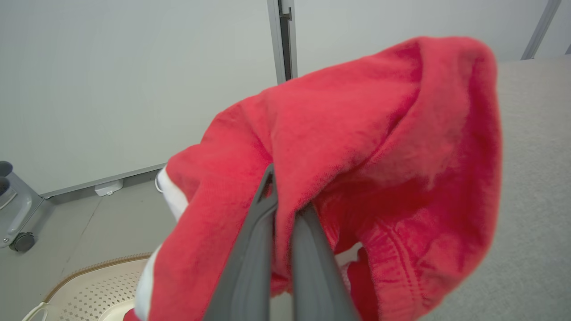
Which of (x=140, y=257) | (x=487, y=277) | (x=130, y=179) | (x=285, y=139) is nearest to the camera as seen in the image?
(x=285, y=139)

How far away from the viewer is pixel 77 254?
63.6cm

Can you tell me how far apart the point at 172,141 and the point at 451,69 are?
825mm

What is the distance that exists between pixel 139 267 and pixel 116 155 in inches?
18.20

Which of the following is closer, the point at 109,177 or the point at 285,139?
the point at 285,139

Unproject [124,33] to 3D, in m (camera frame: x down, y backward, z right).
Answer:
(-0.328, -0.547, -0.412)

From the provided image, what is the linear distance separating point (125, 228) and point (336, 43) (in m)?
0.912

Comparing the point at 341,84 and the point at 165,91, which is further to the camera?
the point at 165,91

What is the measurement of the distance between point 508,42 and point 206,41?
1142 mm

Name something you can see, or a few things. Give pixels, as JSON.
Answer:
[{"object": "red cloth", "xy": [357, 134]}, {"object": "castor wheel", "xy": [22, 241]}]

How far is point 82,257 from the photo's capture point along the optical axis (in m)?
0.628

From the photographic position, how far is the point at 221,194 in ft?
0.283

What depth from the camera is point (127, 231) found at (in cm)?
68.8

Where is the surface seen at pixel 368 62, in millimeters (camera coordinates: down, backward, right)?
(-42, -94, 37)

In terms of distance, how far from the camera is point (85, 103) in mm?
620

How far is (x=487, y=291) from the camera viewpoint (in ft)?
0.556

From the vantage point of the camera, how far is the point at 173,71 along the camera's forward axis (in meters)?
0.633

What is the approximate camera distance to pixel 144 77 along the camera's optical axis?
2.044ft
